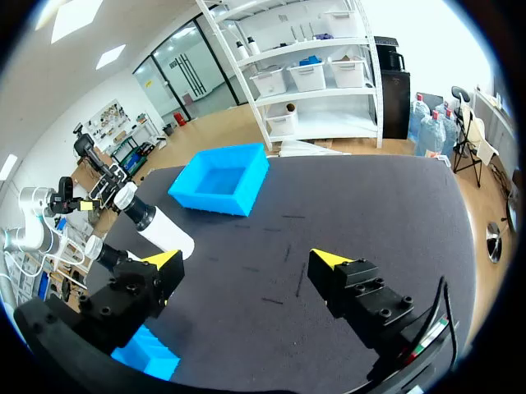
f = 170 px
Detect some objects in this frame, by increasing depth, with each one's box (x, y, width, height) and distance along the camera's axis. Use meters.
- white bottle: [114, 182, 81, 77]; 0.267 m
- blue plastic bin: [168, 144, 102, 72]; 0.473 m
- white plastic bin: [329, 58, 36, 30]; 0.899 m
- white plastic bin: [288, 62, 38, 30]; 1.027 m
- white bottle: [247, 36, 14, 19]; 1.136 m
- white bottle: [236, 41, 13, 18]; 1.139 m
- white storage shelf: [255, 80, 121, 27]; 1.199 m
- white plastic bin: [250, 66, 37, 31]; 1.216 m
- white storage shelf: [270, 111, 107, 31]; 1.397 m
- white plastic bin: [265, 103, 33, 33]; 1.465 m

